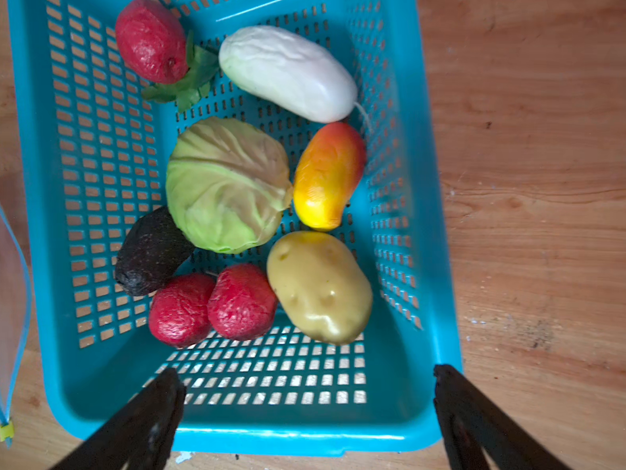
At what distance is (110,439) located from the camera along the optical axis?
0.211 feet

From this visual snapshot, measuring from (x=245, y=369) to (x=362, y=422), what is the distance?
0.10m

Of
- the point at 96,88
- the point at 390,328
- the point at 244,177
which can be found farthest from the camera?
the point at 96,88

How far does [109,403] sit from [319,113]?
0.805ft

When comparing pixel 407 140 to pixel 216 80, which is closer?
pixel 407 140

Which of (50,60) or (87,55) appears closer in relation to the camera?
(50,60)

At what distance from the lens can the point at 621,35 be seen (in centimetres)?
20.0

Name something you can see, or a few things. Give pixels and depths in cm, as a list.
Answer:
- teal basket [308,430]: 14.9 cm

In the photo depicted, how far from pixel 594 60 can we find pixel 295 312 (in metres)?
0.29

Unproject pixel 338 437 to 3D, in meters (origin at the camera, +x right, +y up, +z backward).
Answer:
(0.013, -0.100, -0.145)

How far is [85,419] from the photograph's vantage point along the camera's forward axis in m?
0.18

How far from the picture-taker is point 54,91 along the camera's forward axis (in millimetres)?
190

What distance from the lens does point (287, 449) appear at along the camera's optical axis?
15.2 centimetres

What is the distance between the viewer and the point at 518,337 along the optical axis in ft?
0.72

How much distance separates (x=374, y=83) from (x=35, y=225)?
25.0 cm

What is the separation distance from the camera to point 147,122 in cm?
25.8

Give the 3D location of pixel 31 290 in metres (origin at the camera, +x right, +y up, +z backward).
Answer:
(-0.348, -0.064, -0.325)

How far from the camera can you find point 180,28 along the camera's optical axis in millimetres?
230
